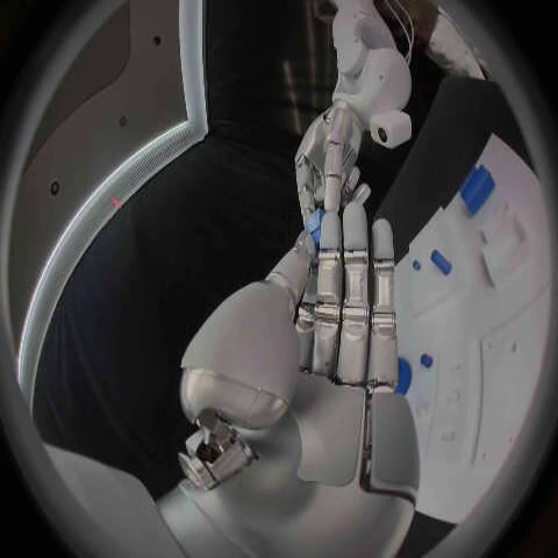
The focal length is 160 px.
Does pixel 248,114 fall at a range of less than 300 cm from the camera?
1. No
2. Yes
2.
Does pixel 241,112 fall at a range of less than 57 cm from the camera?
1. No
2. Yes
1.
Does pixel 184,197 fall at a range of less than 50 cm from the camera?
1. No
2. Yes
1.
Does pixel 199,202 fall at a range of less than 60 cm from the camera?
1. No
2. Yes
1.
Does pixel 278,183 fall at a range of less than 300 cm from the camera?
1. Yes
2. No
1.
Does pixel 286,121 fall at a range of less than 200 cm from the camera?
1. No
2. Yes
2.
